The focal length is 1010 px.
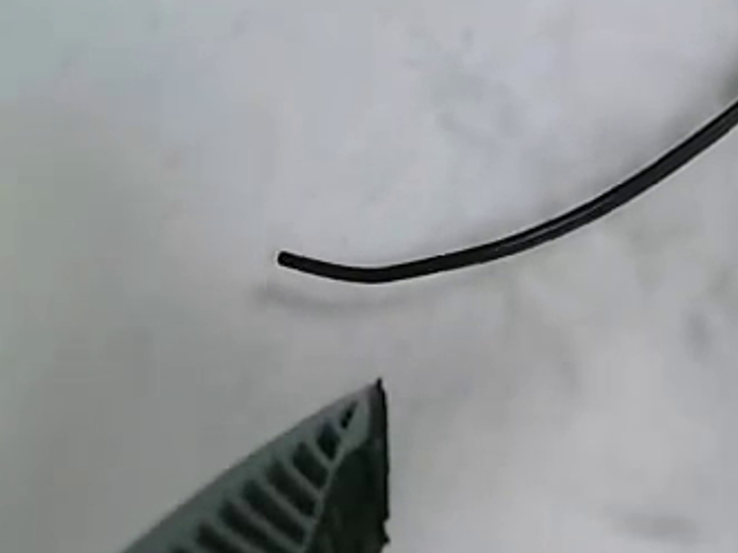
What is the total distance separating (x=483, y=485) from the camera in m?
0.189

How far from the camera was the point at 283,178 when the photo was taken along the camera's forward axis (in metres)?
0.214

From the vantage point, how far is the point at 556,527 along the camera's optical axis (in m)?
0.185

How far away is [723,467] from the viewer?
18.5cm

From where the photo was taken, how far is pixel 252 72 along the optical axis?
0.224m

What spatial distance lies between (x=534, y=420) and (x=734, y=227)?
0.184ft

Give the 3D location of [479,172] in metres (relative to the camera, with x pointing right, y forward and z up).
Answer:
(0.023, 0.209, 0.022)

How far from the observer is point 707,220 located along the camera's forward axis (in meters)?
0.199

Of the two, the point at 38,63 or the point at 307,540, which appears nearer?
the point at 307,540

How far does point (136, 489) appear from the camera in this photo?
0.198 m

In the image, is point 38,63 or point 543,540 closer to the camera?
point 543,540

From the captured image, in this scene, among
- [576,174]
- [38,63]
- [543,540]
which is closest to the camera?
[543,540]

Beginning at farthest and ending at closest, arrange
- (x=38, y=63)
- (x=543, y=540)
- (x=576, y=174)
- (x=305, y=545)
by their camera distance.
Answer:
1. (x=38, y=63)
2. (x=576, y=174)
3. (x=543, y=540)
4. (x=305, y=545)

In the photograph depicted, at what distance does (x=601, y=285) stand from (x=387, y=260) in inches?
1.69

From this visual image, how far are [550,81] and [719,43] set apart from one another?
0.123 feet

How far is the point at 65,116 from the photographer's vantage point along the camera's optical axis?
0.226 metres

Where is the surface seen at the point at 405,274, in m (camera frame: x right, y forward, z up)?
(0.007, 0.198, 0.000)

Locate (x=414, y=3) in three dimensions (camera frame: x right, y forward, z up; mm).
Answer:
(10, 225, 62)

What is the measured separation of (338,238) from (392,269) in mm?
16

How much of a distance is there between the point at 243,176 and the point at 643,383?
9.2cm

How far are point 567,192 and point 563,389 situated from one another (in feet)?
0.135

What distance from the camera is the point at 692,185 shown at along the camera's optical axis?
202 millimetres
